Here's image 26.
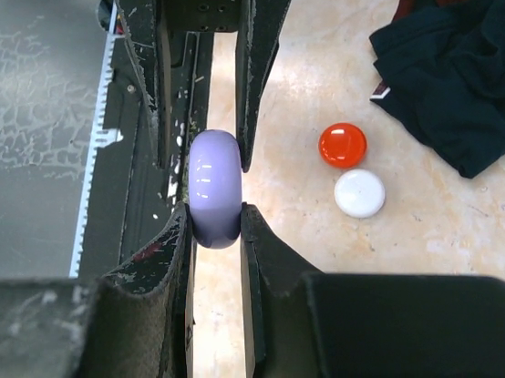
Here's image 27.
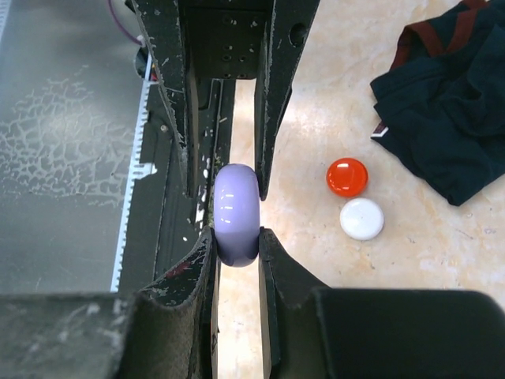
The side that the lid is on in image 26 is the right.
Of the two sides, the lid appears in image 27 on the right.
